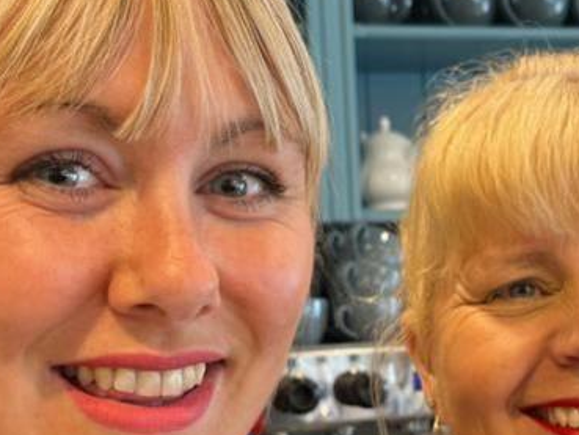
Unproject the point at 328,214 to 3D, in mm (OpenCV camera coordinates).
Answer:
(80, -6, 2454)

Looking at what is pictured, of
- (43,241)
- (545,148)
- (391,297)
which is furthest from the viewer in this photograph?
(391,297)

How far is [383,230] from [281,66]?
1.63 metres

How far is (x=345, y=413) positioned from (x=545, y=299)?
1.10 metres

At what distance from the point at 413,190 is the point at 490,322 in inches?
7.6

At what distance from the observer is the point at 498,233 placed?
1110 millimetres

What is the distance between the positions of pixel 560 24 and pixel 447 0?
26 cm

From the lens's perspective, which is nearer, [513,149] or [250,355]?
[250,355]

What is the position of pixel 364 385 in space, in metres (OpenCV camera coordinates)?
(0.13, 0.29, 2.12)

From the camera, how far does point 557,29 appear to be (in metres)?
2.51

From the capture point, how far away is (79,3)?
689 mm

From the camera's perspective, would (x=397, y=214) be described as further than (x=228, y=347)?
Yes

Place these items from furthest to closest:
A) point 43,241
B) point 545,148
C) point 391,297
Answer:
point 391,297 → point 545,148 → point 43,241

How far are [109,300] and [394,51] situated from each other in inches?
78.4

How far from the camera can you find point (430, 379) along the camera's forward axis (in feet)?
3.94

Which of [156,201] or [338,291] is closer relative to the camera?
[156,201]

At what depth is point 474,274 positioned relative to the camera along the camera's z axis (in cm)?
112

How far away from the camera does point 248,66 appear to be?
0.73m

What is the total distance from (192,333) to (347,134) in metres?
1.72

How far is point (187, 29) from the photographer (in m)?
0.71

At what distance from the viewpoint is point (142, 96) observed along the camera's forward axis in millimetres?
689

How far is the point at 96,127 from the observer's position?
69 centimetres

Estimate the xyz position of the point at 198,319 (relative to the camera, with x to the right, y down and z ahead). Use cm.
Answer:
(-5, 6, 72)
